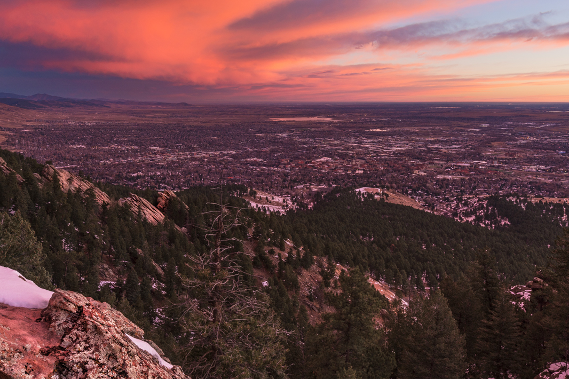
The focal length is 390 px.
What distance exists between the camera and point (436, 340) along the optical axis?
2530 centimetres

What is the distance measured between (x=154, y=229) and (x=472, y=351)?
52873 mm

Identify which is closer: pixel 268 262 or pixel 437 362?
pixel 437 362

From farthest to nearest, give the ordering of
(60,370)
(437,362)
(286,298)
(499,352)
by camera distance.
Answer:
(286,298), (499,352), (437,362), (60,370)

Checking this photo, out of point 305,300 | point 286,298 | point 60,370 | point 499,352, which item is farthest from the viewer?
point 305,300

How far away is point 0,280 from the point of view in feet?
30.0

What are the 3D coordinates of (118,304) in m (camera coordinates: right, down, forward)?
(-17.15, 11.61, 39.30)

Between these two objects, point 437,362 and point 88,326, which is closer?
point 88,326

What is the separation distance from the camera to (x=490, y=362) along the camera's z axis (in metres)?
30.1

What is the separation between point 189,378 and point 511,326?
26229 mm

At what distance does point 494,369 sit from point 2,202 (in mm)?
60224

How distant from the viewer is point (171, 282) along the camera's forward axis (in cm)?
5582

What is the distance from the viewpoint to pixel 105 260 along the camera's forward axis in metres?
56.8

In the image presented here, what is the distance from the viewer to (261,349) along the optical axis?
16776 mm

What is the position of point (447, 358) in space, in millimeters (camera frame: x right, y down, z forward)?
(9825, 10331, 24824)

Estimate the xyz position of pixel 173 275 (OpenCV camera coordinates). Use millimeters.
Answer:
(-16599, 12456, 56610)

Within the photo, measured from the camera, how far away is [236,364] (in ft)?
52.7

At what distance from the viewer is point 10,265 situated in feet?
84.1

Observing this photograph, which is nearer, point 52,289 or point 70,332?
point 70,332

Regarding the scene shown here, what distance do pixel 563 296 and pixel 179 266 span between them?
47.6 metres

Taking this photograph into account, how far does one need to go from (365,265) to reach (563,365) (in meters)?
57.3

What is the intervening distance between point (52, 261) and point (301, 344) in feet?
102

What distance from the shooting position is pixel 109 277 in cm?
5404
